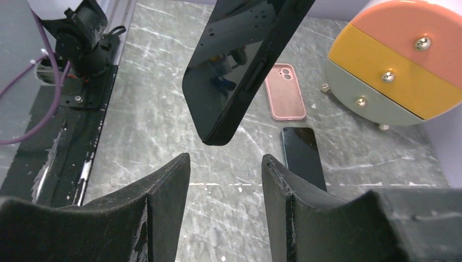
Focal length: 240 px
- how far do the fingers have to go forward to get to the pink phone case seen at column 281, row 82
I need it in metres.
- 0.360 metres
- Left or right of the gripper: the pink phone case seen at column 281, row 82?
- right
